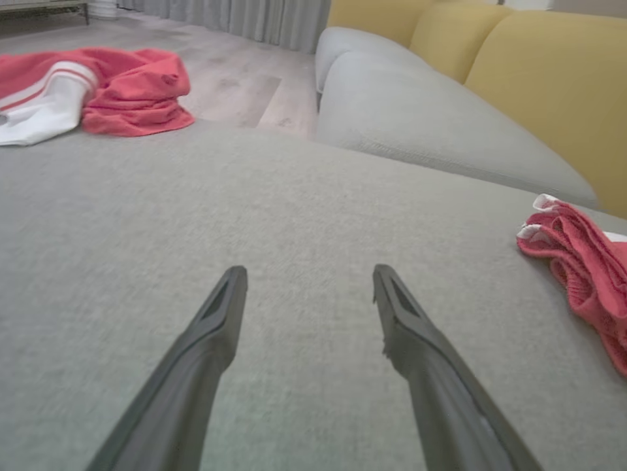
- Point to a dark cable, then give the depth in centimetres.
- I don't see the dark cable anywhere in the frame.
